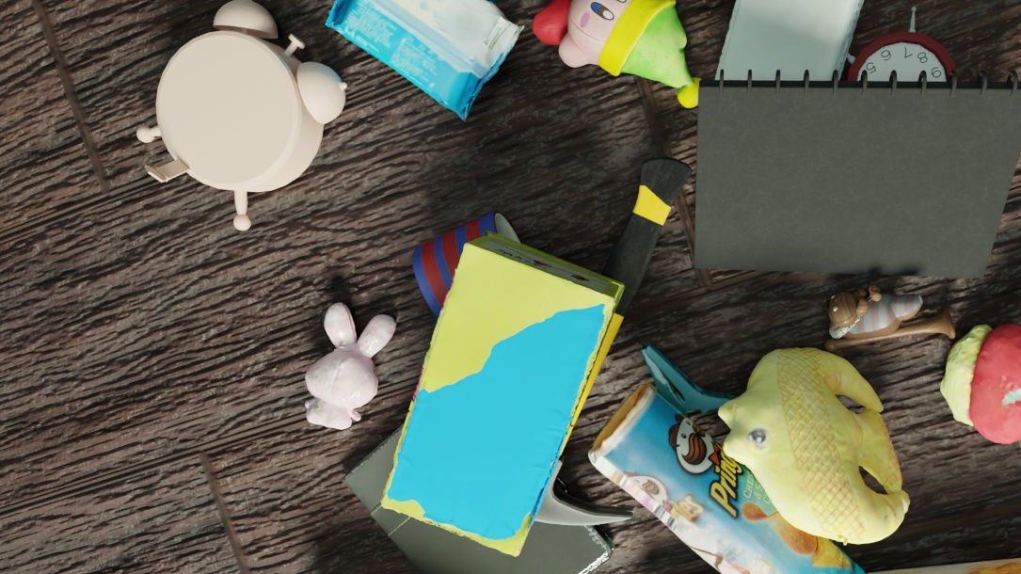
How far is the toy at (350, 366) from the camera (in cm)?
76.4
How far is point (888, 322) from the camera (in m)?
0.676
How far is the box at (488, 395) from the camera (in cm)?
66.2
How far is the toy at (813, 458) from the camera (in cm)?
66.6
